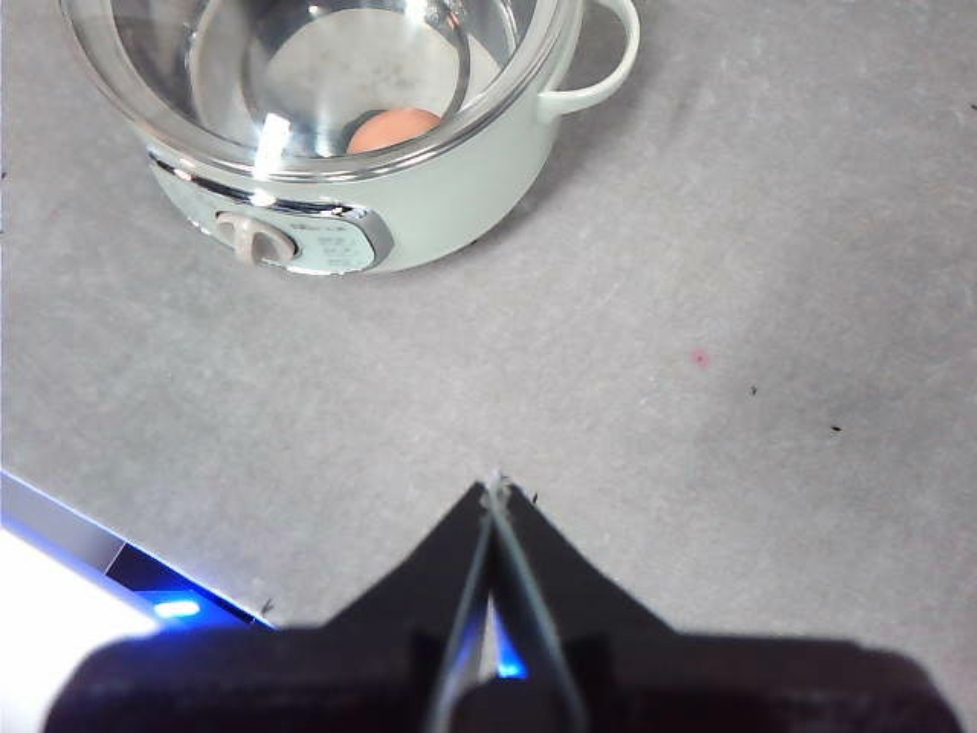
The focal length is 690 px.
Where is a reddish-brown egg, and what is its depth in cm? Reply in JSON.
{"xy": [394, 129], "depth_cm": 35.3}
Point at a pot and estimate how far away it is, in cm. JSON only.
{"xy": [444, 174], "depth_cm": 32.0}
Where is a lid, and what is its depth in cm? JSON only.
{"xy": [200, 78], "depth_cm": 39.5}
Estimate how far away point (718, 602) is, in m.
0.394
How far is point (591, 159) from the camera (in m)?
0.448
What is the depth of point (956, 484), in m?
0.410
